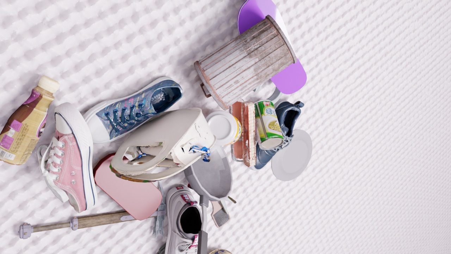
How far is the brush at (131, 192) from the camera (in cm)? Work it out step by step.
Edges: (98, 162), (155, 211)
Actual span parallel to the image plane ≈ 17.1 cm
Span in the image = √((155 − 98)² + (211 − 162)²) = 75 px
Focal length ≈ 320 px
Depth = focal length × actual span ÷ span in the image = 320 × 17.1 ÷ 75 = 73.0 cm
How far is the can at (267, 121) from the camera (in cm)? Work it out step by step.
Edges: (259, 100), (272, 149)
Actual span parallel to the image plane ≈ 13.3 cm
Span in the image = √((272 − 259)² + (149 − 100)²) = 51 px
Depth = focal length × actual span ÷ span in the image = 320 × 13.3 ÷ 51 = 83.5 cm
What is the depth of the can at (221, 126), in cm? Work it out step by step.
Edges: (218, 110), (231, 144)
Actual span parallel to the image plane ≈ 8.7 cm
Span in the image = √((231 − 218)² + (144 − 110)²) = 36 px
Depth = focal length × actual span ÷ span in the image = 320 × 8.7 ÷ 36 = 77.3 cm
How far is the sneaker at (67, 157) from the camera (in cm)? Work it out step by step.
Edges: (69, 102), (77, 212)
Actual span parallel to the image plane ≈ 21.3 cm
Span in the image = √((77 − 69)² + (212 − 102)²) = 110 px
Depth = focal length × actual span ÷ span in the image = 320 × 21.3 ÷ 110 = 62.0 cm
